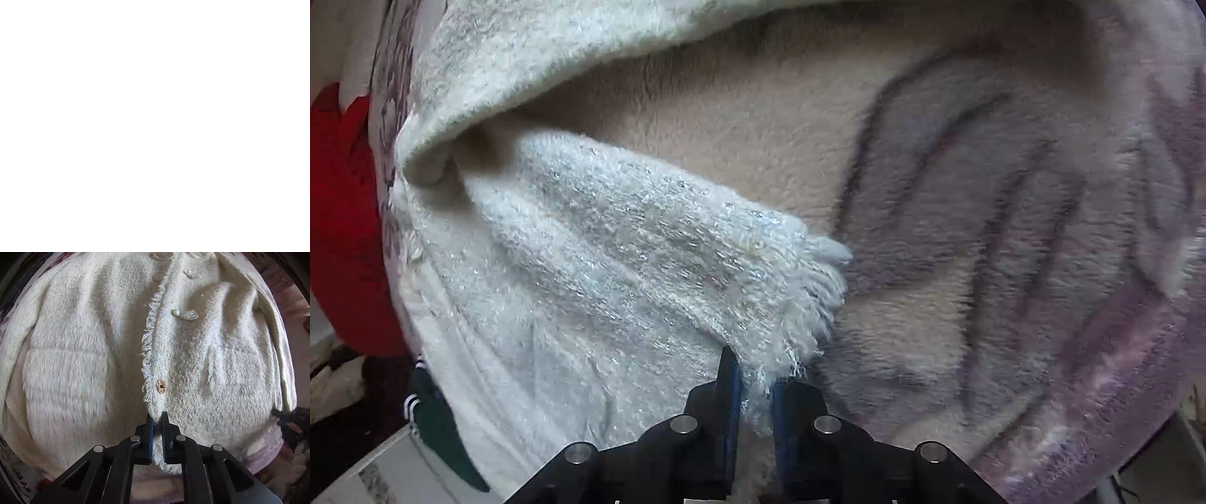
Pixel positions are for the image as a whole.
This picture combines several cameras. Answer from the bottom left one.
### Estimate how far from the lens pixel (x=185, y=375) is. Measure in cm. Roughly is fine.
Approximately 10 centimetres.

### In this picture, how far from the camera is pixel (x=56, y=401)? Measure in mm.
Approximately 88 millimetres.

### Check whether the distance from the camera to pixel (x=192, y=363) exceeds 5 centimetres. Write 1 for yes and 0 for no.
1

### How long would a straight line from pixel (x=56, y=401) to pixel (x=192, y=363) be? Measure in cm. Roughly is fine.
Approximately 14 centimetres.

